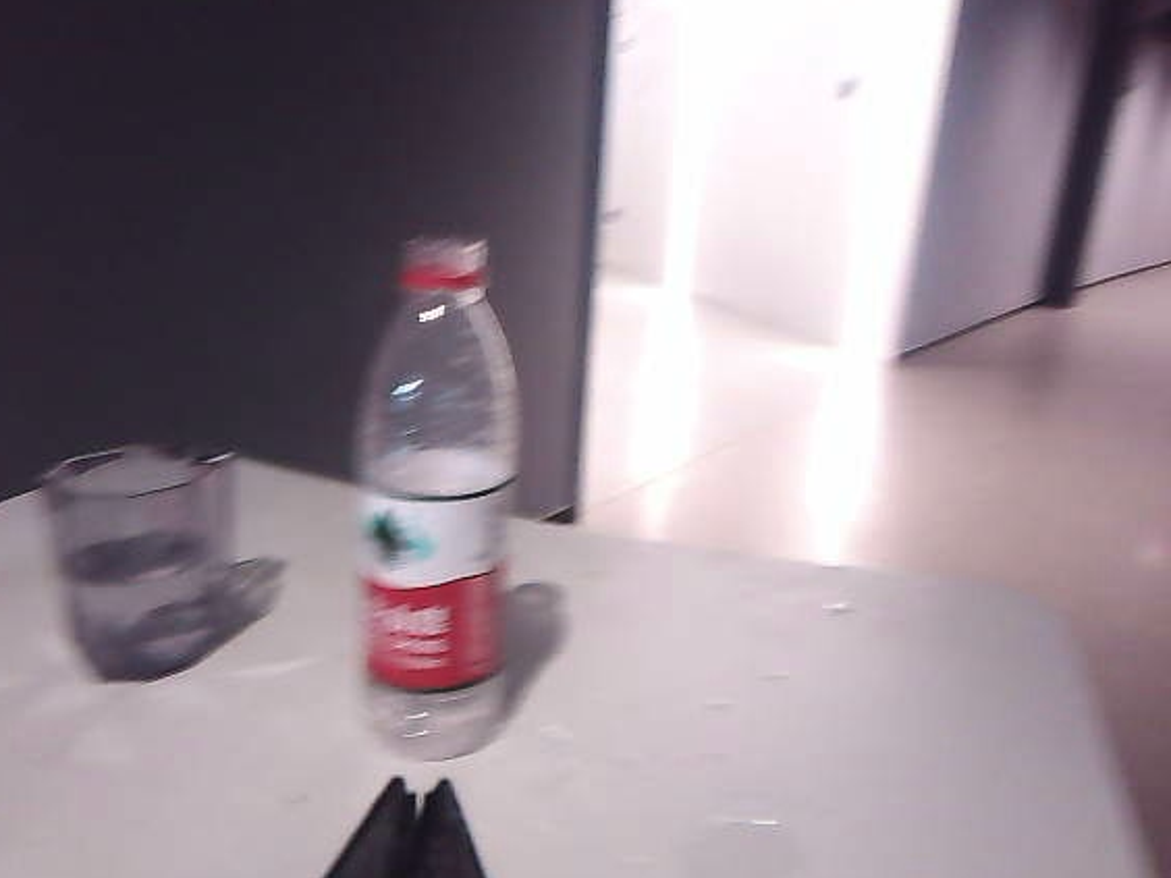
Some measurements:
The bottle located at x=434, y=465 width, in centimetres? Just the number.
6
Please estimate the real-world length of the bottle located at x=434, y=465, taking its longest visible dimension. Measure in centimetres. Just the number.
23
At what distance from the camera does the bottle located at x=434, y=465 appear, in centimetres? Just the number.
38
